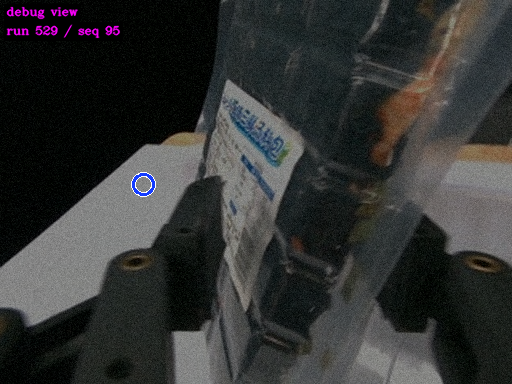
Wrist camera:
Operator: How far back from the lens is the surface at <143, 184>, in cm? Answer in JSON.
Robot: {"value_cm": 44.3}
